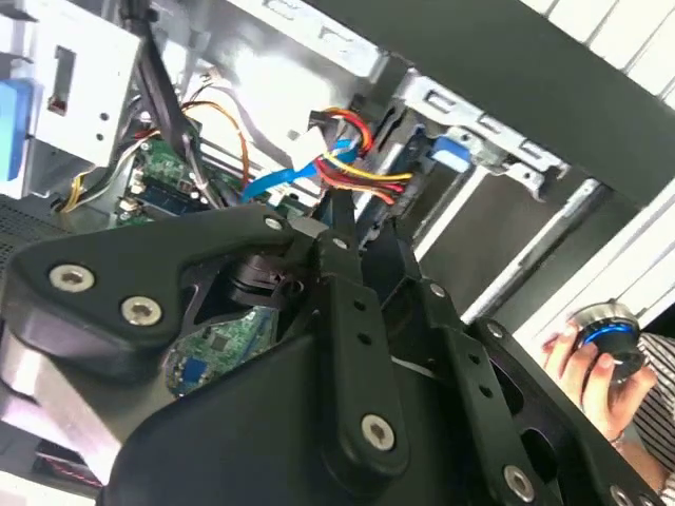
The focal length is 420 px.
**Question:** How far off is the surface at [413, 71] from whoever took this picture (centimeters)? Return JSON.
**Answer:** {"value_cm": 15.9}

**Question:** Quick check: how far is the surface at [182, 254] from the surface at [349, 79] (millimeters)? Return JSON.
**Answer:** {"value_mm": 273}

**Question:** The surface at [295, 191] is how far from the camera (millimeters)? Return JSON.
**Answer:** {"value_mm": 361}

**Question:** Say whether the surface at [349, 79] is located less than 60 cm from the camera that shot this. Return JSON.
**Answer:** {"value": true}

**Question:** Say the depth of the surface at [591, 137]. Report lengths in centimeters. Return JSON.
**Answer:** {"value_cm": 16.6}

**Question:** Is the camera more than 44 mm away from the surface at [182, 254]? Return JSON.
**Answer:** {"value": true}

